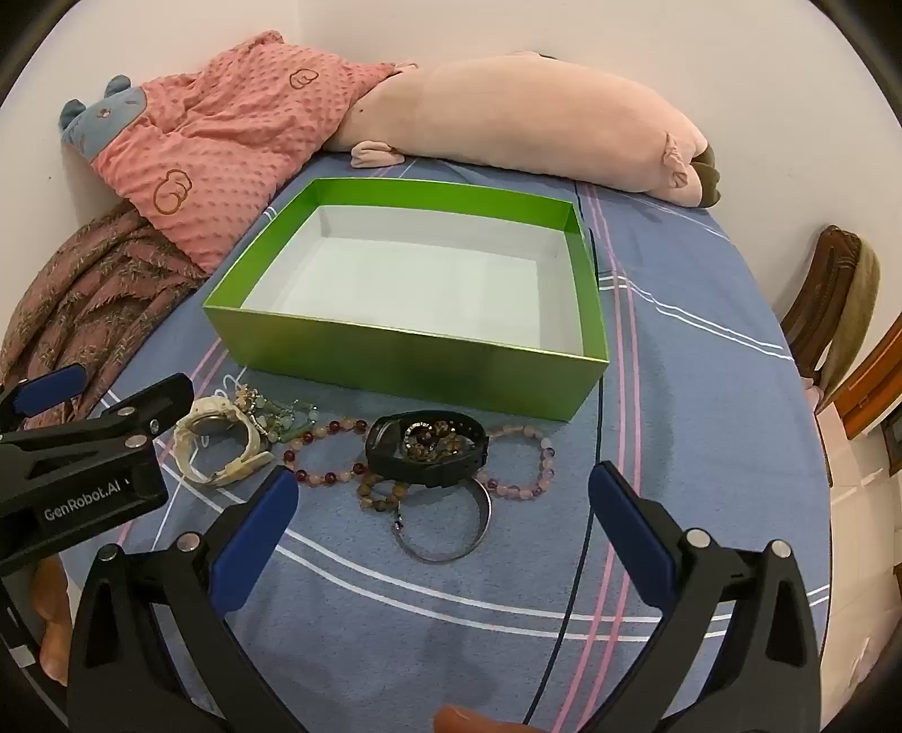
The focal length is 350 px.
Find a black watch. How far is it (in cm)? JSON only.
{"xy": [389, 431], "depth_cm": 21.0}
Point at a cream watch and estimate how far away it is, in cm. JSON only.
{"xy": [208, 410], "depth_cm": 19.5}
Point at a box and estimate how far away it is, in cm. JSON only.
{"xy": [452, 294], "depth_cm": 31.9}
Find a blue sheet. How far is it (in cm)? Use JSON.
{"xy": [365, 637], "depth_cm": 15.4}
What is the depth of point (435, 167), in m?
0.499
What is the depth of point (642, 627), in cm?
15.2
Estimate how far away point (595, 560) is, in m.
0.185
